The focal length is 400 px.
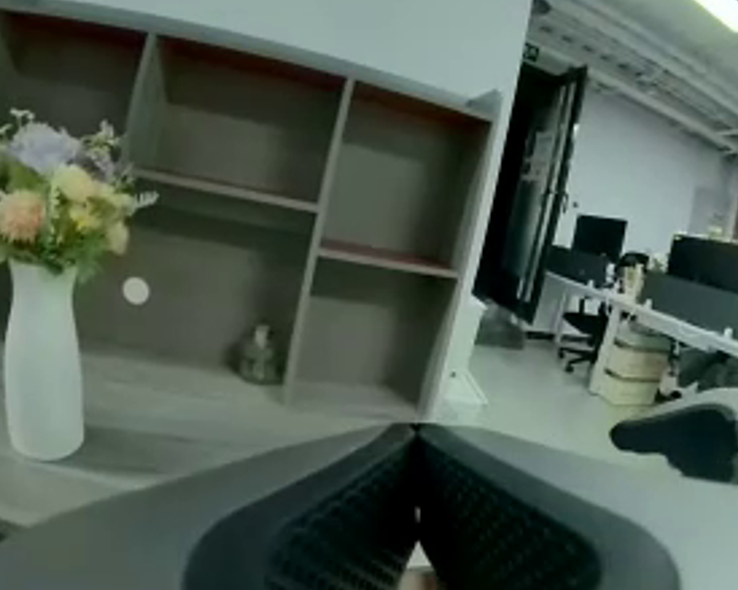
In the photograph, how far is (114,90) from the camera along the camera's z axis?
1.919 feet

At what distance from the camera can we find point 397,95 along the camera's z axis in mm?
597

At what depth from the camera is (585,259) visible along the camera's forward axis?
9.663ft

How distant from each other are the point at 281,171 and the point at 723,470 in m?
0.705

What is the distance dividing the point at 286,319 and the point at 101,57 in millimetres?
572

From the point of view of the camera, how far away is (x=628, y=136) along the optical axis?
3280 millimetres

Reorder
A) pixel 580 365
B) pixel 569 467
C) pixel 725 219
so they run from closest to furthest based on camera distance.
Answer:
pixel 569 467 → pixel 580 365 → pixel 725 219

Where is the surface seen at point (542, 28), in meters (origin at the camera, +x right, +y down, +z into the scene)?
(1.448, -2.227, 2.765)

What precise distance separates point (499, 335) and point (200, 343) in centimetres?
324.1

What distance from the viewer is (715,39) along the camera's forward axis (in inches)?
78.12

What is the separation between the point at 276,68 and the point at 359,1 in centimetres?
22.5

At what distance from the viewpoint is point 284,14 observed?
61.3cm

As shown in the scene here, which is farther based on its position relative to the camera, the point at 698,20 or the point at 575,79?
the point at 575,79

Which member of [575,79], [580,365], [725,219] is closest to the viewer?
[575,79]

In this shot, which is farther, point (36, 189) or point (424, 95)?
point (424, 95)

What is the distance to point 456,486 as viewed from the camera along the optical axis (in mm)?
95

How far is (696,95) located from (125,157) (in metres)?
4.516

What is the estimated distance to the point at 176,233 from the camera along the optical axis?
69.1cm

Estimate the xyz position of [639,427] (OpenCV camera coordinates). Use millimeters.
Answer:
(194, 103, 260)

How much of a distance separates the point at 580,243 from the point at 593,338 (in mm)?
810

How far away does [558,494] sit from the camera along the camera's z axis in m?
0.073

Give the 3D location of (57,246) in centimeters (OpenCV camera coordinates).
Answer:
(-30.8, -3.7, 35.5)

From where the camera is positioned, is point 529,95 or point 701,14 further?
point 529,95
